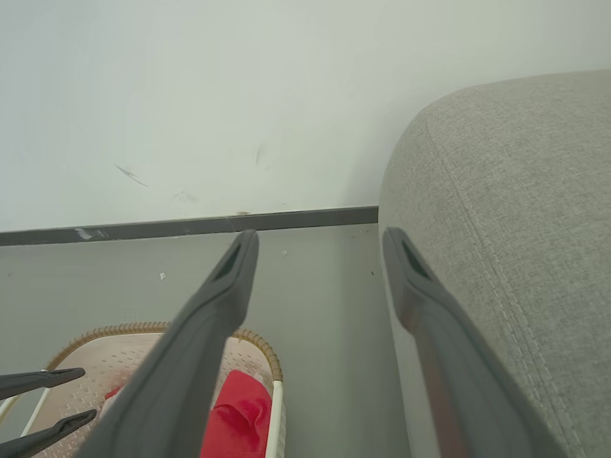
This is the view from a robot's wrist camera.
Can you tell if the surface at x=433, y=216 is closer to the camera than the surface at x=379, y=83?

yep

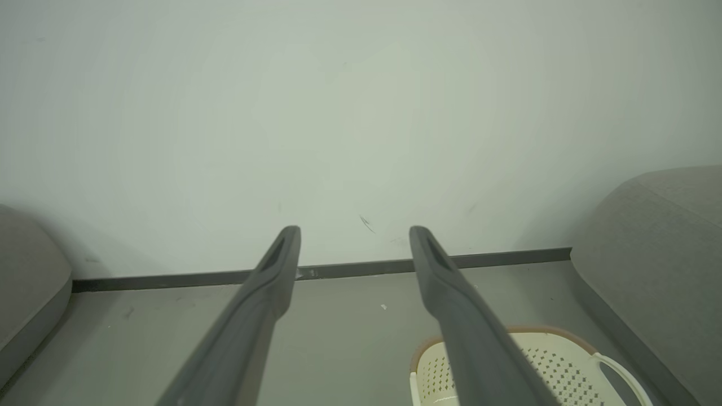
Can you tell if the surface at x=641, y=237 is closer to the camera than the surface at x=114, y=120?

yep

